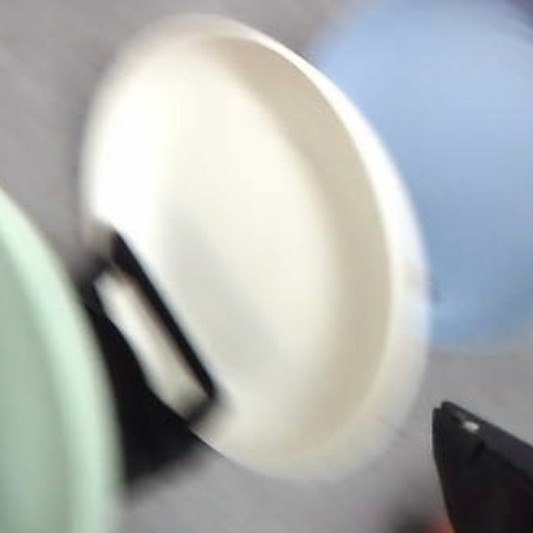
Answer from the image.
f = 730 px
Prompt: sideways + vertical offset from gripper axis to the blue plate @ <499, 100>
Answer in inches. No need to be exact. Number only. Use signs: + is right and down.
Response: [+6, -1]

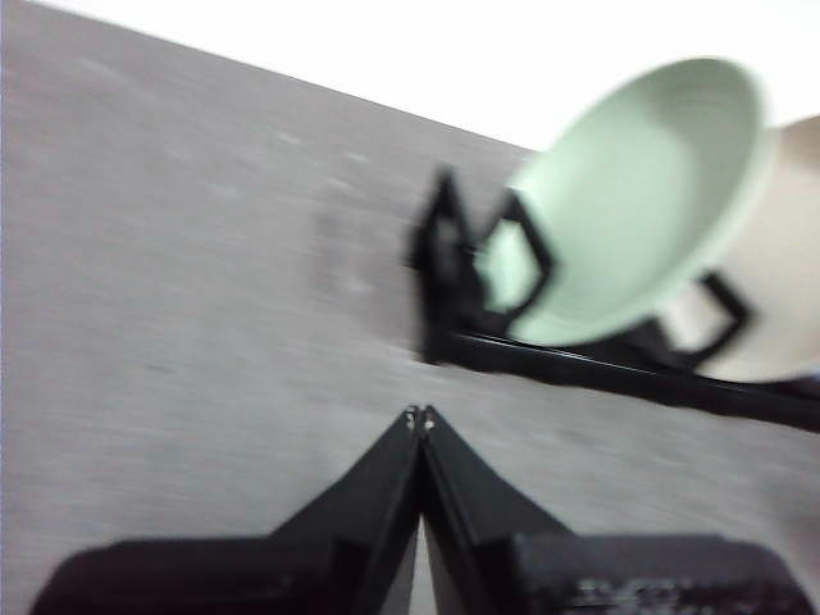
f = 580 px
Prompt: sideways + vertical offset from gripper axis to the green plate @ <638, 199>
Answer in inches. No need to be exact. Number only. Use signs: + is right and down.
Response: [+5, +0]

